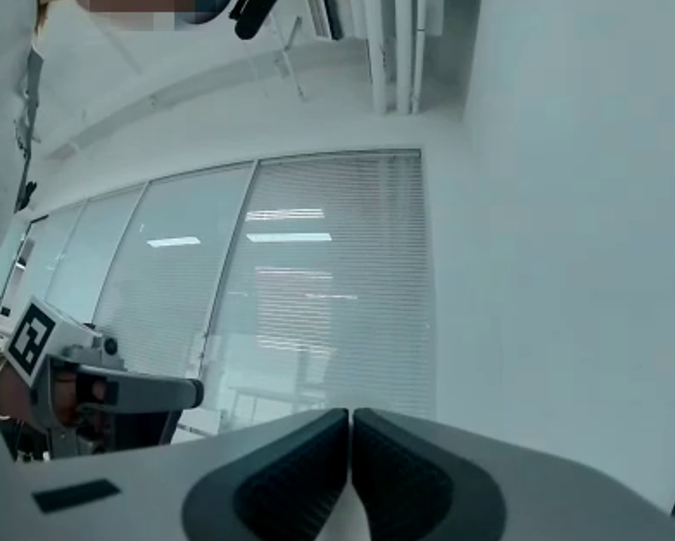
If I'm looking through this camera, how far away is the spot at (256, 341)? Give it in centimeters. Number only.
116.4
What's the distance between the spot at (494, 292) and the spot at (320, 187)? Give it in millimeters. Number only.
1077
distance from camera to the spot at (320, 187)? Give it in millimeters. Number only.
1466
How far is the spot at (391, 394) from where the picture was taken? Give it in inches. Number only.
38.5
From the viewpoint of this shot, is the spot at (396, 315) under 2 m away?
Yes.
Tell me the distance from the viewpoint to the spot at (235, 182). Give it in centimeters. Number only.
161.2
